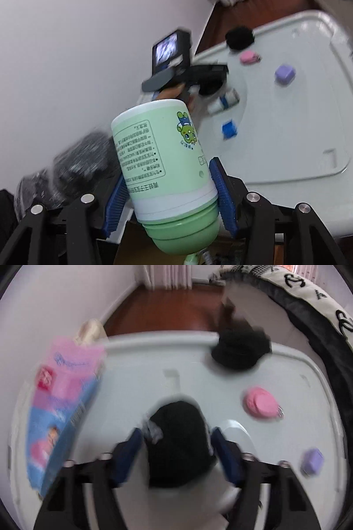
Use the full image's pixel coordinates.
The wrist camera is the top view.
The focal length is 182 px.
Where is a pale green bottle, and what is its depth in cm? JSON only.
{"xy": [163, 165], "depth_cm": 8.6}
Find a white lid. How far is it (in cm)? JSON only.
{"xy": [317, 121], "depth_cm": 19.8}
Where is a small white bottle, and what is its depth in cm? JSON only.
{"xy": [224, 102], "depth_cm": 34.9}
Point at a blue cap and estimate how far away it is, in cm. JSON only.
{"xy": [229, 129], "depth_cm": 30.4}
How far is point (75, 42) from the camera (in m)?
0.681
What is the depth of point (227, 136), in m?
0.308
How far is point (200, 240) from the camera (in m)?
0.080
